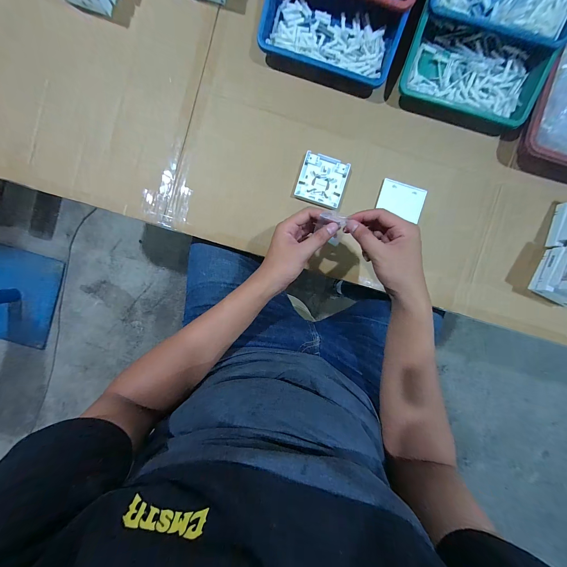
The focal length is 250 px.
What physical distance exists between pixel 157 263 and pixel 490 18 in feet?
4.264

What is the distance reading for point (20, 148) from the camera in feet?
1.519

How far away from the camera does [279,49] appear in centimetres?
43.7

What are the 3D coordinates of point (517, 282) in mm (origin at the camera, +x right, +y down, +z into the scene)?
(464, -3, 489)

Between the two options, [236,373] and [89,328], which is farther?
[89,328]

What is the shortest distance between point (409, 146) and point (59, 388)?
1690mm

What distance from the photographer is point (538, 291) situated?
47.2 centimetres

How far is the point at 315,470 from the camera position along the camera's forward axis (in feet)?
0.752

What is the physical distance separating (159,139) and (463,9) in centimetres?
57.2

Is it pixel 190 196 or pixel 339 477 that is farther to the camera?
pixel 190 196

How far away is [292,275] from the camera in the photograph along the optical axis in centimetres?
35.8

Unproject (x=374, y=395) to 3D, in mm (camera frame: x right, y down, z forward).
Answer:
(149, 185, 407)

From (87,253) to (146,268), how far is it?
0.299m

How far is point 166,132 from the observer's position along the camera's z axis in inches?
18.69

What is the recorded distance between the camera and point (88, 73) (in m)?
0.471

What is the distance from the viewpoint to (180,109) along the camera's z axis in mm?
471

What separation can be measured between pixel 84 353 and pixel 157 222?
1.105 metres

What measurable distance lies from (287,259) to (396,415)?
0.277m

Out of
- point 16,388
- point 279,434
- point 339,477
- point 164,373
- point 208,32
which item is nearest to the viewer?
point 339,477

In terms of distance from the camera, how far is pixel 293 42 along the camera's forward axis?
0.446 meters

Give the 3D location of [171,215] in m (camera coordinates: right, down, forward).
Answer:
(-0.218, -0.133, 0.482)

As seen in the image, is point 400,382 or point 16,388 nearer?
point 400,382

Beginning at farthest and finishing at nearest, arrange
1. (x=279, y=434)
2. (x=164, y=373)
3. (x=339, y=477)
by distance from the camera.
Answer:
(x=164, y=373), (x=279, y=434), (x=339, y=477)
